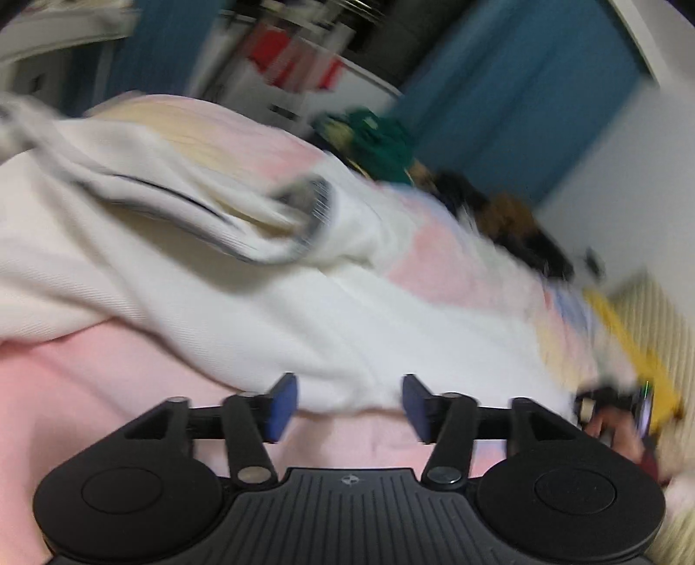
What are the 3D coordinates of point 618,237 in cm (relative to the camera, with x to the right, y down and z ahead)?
(159.9, -38.3, 141.6)

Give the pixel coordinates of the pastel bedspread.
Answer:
(65, 391)

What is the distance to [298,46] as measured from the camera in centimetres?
100.7

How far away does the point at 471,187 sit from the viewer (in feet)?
5.043

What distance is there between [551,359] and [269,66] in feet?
4.701

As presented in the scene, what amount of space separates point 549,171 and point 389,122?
126.2cm

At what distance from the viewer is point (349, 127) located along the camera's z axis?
4.597 ft

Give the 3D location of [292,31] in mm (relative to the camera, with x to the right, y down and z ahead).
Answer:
(-226, -1118, 1003)

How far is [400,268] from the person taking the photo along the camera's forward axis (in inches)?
16.59

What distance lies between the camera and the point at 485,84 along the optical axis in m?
1.435

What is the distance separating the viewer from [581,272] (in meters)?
1.635

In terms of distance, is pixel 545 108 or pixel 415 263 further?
pixel 545 108

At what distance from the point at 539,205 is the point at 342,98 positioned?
155.6 cm

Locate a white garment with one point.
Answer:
(303, 313)

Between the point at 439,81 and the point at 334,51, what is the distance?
2.520 ft

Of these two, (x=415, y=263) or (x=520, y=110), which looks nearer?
(x=415, y=263)

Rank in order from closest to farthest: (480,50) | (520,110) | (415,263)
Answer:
(415,263), (480,50), (520,110)

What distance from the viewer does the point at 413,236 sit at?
1.728 ft

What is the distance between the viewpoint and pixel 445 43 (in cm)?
142.9
